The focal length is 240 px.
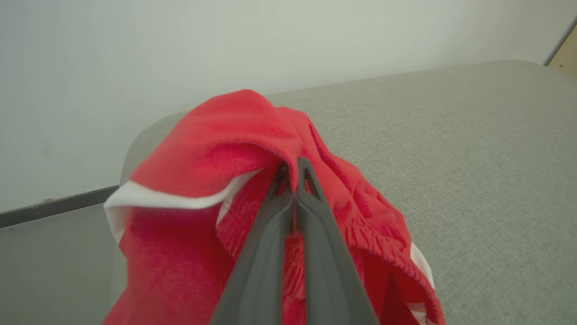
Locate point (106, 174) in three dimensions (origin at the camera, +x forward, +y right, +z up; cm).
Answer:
(57.7, -45.9, -3.1)

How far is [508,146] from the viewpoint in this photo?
311 millimetres

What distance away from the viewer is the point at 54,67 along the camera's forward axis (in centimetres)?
39.1

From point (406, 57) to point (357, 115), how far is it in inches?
19.90

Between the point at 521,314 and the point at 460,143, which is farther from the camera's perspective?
the point at 460,143

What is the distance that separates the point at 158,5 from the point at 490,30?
3.178ft

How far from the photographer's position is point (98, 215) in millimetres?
596

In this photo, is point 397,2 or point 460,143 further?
point 397,2

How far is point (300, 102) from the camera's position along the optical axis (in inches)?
14.37

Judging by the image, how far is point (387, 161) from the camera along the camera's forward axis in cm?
27.6

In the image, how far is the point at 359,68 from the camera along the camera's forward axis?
667 mm

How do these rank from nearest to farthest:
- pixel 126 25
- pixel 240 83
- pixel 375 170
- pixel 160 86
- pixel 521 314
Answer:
pixel 521 314
pixel 375 170
pixel 126 25
pixel 160 86
pixel 240 83

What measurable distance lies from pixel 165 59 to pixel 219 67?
10.8cm

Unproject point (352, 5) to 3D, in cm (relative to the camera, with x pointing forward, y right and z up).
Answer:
(53.3, 14.6, 35.7)

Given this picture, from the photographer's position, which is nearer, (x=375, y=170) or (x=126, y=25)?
(x=375, y=170)

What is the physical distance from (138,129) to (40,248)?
36.9cm

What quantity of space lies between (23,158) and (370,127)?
69.2cm

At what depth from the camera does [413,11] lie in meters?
0.604

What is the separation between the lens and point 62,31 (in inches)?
14.31

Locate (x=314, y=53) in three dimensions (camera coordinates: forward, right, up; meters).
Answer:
(0.581, 0.064, 0.269)

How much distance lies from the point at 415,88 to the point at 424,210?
10.78 inches

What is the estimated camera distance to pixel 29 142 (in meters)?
0.452

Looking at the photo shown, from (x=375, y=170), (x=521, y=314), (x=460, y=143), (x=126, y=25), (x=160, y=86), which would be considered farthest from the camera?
(x=160, y=86)
